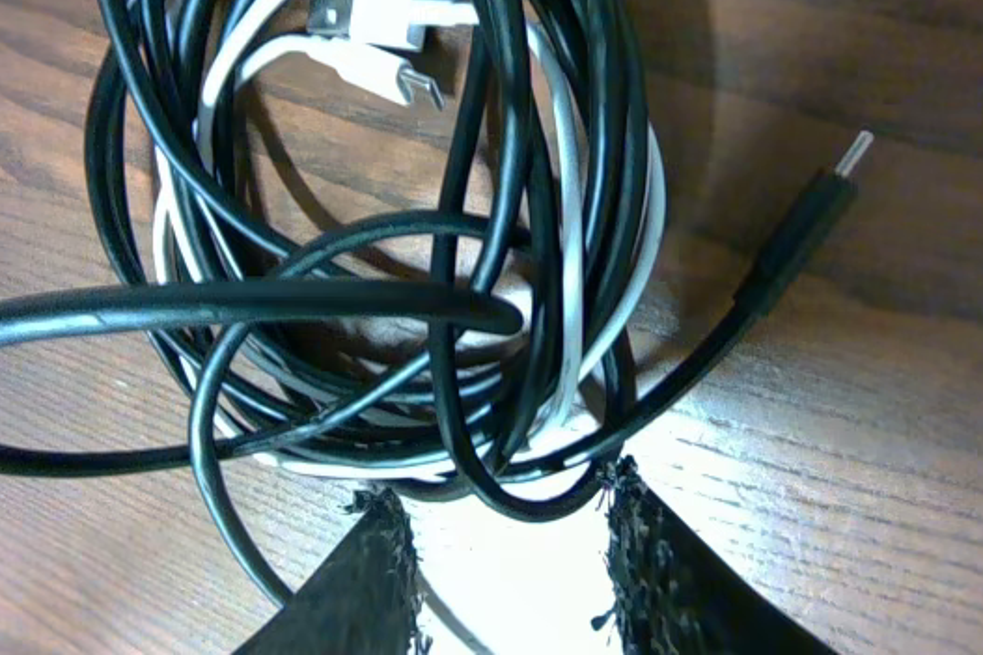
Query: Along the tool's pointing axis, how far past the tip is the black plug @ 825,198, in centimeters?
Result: 2.7
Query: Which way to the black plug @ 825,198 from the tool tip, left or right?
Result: right
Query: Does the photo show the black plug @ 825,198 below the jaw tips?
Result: no
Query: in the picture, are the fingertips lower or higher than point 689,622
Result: higher
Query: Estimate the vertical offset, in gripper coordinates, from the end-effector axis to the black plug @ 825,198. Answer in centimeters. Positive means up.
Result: 4.8
